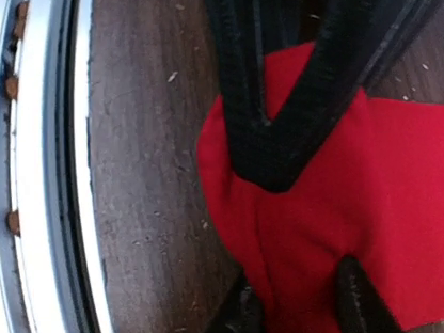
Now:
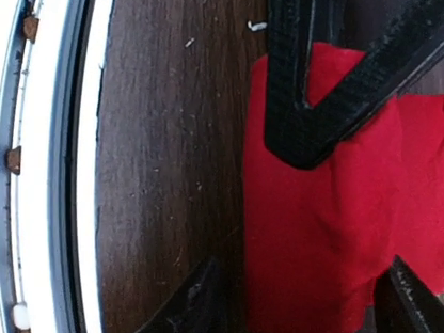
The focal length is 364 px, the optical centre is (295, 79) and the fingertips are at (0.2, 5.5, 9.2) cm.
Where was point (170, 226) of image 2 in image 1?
[180, 270]
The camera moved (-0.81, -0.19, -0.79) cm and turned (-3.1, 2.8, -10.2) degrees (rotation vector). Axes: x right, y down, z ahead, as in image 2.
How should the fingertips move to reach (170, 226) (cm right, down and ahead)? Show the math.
In image 1: (180, 270)
Lens distortion: too large to triangulate
Depth by eye ≈ 9.9 cm
Right of the camera ≈ -3.8 cm
Down from the camera ≈ 4.4 cm
Offset = (right, down, depth) - fingertips = (-3.8, 4.4, 9.9) - (0.2, 5.5, 9.2) = (-4.0, -1.1, 0.7) cm
Would the fingertips close on that exact spot? maybe
